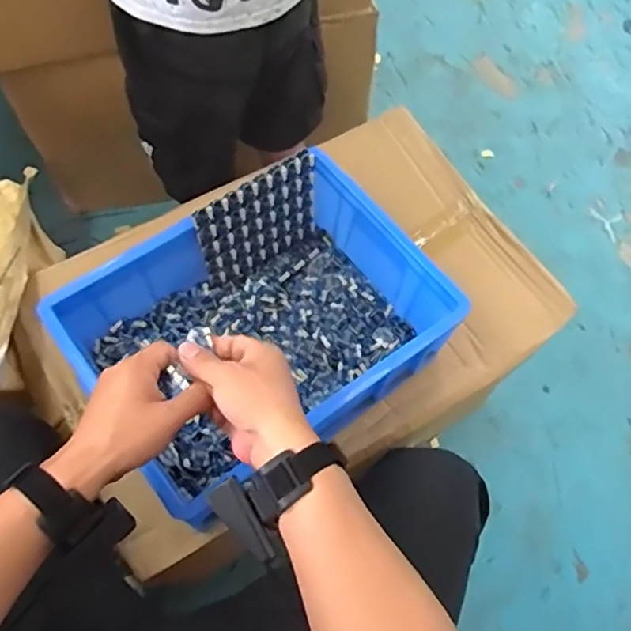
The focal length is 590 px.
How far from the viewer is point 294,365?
2.528ft

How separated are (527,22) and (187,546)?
163.3cm

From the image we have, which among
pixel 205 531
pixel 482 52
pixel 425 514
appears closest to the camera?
pixel 425 514

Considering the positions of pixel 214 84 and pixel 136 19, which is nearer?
pixel 136 19

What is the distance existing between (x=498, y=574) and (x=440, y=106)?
1.119 meters

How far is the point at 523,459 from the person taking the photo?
115.7 cm

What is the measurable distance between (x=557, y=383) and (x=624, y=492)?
9.22 inches

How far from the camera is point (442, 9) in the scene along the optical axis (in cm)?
166.5

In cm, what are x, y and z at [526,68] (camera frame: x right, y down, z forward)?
(56.7, -66.5, 159.7)

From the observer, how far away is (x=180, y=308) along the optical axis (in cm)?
78.9

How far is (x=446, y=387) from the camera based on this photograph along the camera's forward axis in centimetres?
77.4

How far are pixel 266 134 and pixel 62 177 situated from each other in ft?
1.629

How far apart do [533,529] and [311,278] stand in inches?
25.96

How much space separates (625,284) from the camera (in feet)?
4.433

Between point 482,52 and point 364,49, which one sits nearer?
point 364,49

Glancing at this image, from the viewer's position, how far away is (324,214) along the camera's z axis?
0.844 m

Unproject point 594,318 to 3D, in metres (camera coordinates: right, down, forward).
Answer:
(0.619, 0.006, 1.316)

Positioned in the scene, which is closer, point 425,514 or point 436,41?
point 425,514

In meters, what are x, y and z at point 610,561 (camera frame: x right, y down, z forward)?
(0.534, 0.444, 1.072)

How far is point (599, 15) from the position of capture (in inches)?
65.56

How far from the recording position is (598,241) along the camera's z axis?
1.396m

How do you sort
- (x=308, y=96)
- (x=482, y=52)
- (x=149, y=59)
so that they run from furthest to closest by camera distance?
(x=482, y=52) → (x=308, y=96) → (x=149, y=59)

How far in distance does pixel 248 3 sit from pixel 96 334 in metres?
0.453
